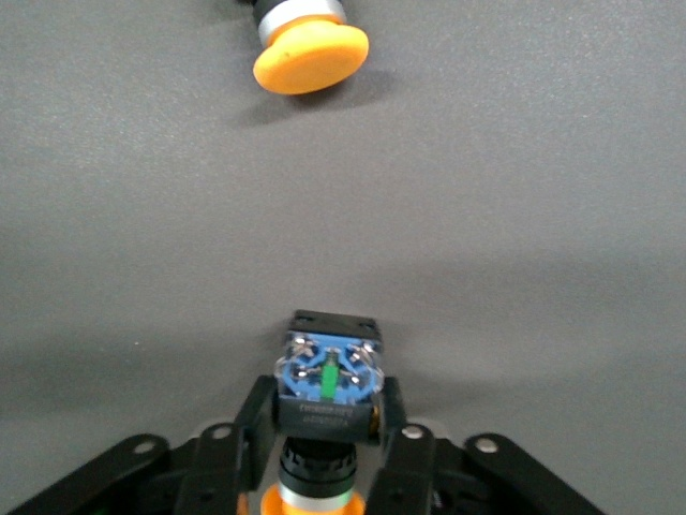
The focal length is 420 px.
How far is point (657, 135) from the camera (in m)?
0.160
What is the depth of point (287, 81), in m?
0.136
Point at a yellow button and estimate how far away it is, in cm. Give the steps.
Location: (315, 54)
Endpoints: (257, 80), (363, 32)
Apparent size = √((363 − 257)² + (80 − 32)²) = 116 px
True size ≈ 3.6 cm
Depth = focal length × true size ÷ apparent size = 420 × 3.6 ÷ 116 = 13.0 cm
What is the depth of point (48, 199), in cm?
15.8
